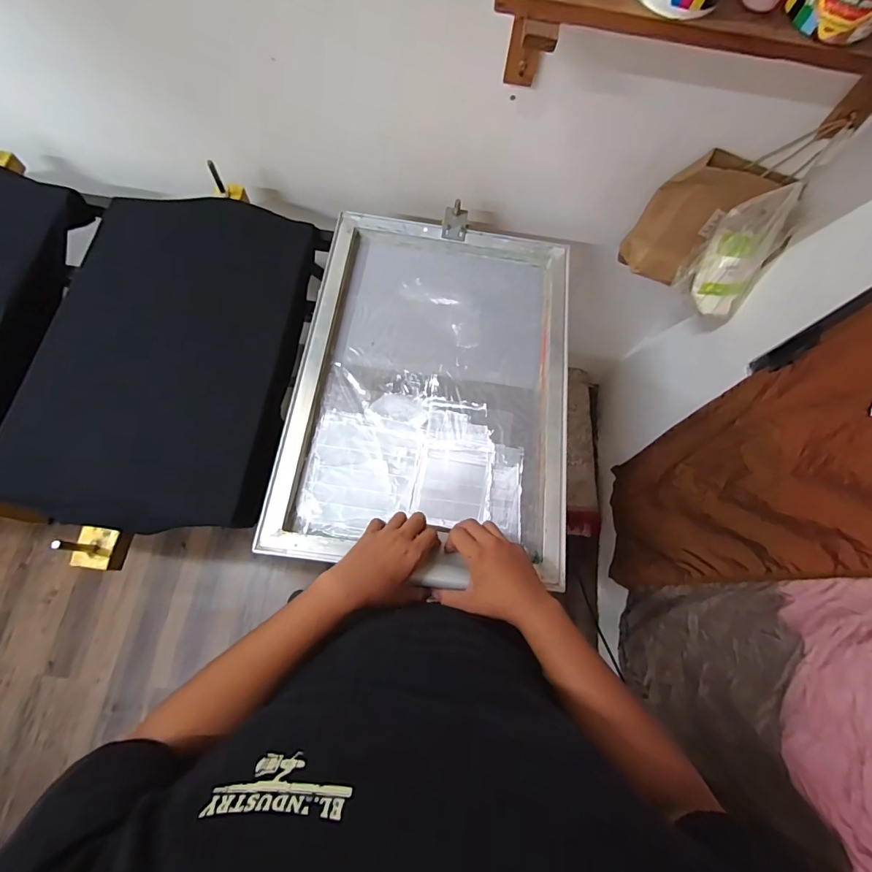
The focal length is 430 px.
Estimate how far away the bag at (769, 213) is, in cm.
84.4
